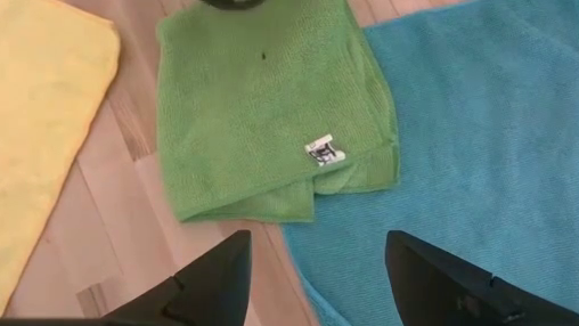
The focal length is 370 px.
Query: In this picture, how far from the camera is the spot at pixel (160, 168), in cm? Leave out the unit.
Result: 31
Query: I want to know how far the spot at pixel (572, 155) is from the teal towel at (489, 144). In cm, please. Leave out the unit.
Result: 6
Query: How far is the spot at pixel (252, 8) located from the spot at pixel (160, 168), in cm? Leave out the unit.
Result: 15
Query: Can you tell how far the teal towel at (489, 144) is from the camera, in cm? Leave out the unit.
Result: 30
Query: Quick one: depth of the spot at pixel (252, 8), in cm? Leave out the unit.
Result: 30
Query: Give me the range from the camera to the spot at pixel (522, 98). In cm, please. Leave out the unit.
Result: 30
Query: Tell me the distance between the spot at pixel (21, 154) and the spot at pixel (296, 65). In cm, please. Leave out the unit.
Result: 25
